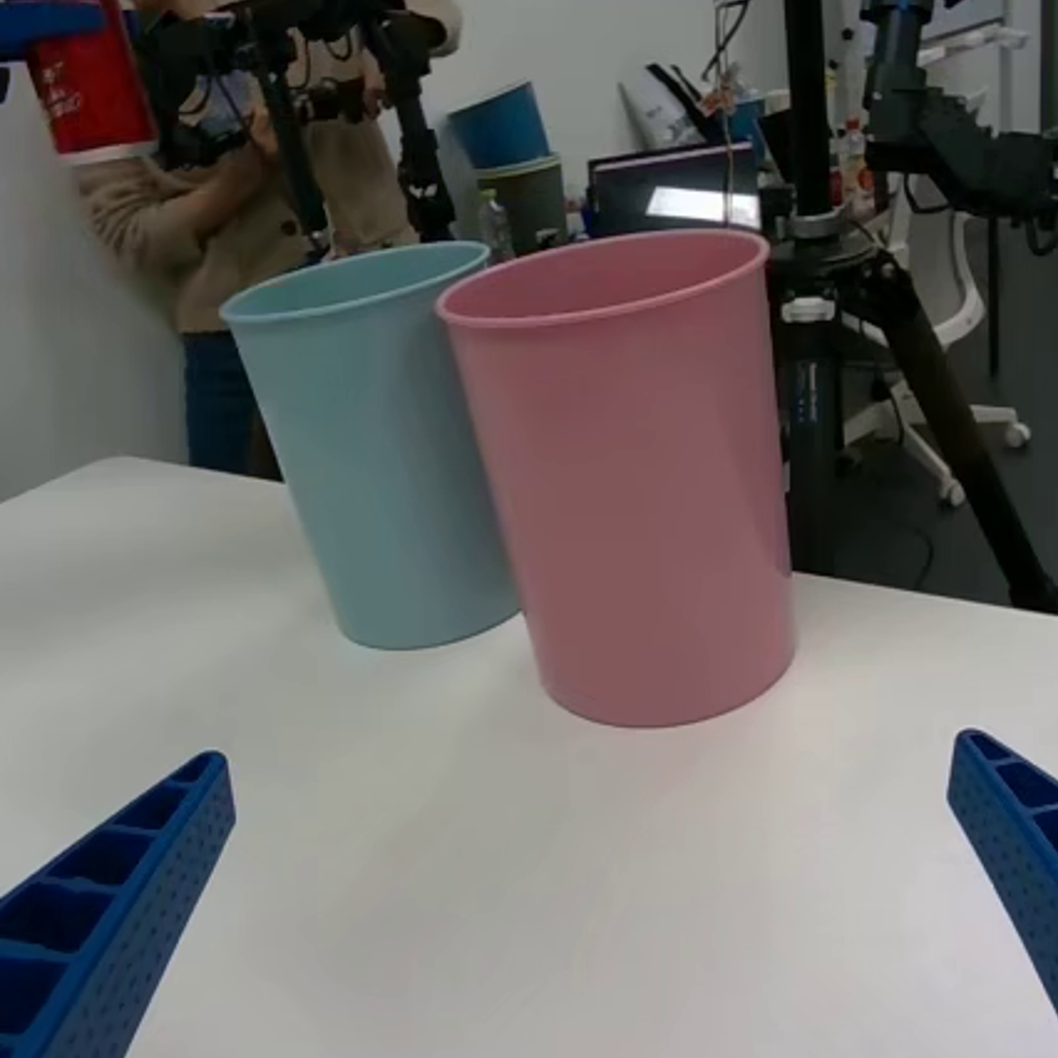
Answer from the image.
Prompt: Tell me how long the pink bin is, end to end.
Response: It's about 10.5in long.

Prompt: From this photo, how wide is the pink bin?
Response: Looks like 5.6in.

